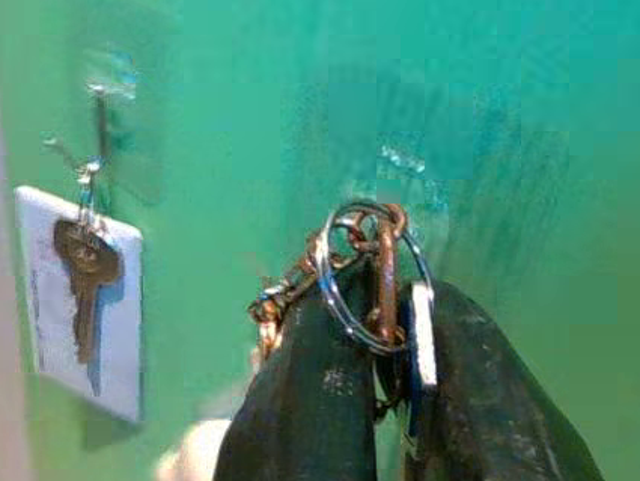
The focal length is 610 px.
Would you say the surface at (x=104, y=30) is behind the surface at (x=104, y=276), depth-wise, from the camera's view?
No
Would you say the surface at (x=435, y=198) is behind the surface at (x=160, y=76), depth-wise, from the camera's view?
No
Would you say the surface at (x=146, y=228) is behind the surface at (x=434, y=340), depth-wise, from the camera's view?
Yes
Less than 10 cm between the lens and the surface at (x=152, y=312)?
No
